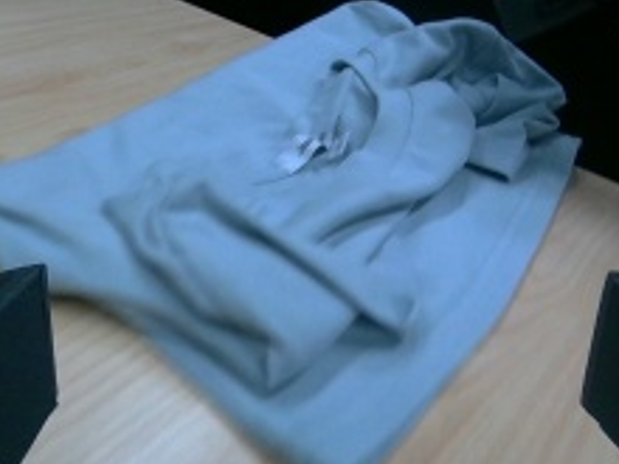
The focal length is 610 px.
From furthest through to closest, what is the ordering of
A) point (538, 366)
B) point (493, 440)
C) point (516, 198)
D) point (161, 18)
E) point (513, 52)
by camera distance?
point (161, 18) > point (513, 52) > point (516, 198) > point (538, 366) > point (493, 440)

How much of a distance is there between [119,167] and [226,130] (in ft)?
0.232

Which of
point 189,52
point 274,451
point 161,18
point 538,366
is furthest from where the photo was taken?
point 161,18

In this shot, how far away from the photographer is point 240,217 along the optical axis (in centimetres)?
21.5

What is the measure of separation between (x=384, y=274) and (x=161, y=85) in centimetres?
21.4

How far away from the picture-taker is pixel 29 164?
0.816ft

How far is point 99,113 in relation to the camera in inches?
12.96

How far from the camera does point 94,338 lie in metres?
0.196

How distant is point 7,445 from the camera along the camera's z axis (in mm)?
75

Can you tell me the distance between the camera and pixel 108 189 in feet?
0.830

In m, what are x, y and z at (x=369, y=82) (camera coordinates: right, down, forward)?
(0.032, -0.080, 0.335)

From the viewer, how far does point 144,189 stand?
22.6 centimetres

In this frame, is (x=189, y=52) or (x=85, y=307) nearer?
(x=85, y=307)

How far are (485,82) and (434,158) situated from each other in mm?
93

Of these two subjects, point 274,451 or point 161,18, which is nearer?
point 274,451

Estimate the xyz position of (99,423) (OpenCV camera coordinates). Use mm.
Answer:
(-61, 56, 172)

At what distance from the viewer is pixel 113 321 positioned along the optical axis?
8.05 inches

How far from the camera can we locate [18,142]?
28.9cm

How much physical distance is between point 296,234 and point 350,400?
66 millimetres

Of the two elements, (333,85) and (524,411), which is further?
(333,85)

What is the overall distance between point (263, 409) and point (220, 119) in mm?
193

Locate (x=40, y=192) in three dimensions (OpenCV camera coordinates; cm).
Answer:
(-10.4, -1.5, 22.7)

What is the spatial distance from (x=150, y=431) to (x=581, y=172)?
31.8cm
